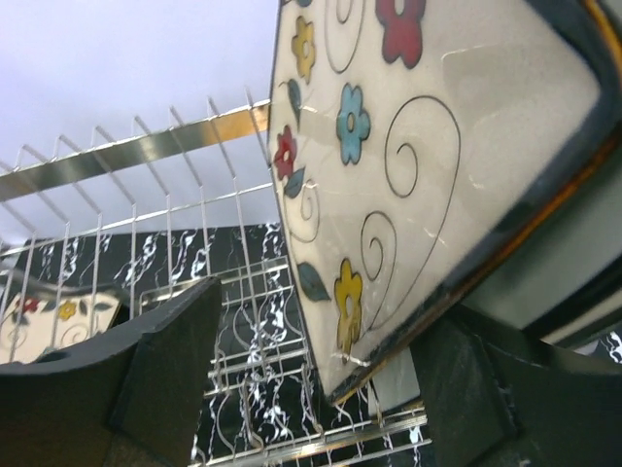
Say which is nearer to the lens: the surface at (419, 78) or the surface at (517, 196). surface at (517, 196)
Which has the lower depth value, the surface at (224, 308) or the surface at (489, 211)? surface at (489, 211)
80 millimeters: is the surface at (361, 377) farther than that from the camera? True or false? true
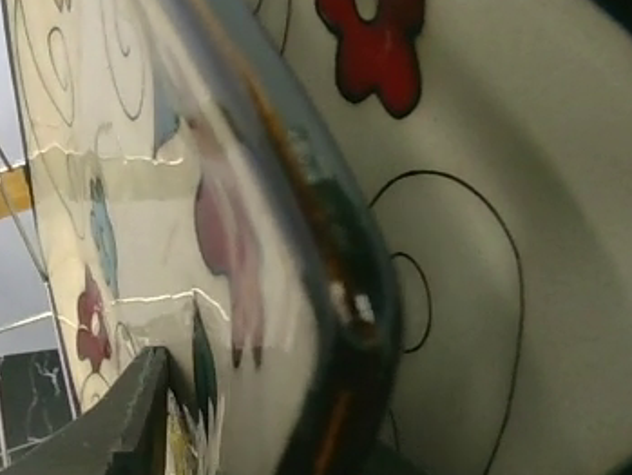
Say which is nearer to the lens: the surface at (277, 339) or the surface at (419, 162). surface at (277, 339)
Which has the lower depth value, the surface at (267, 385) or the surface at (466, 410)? surface at (267, 385)
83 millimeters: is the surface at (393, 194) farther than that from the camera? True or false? true
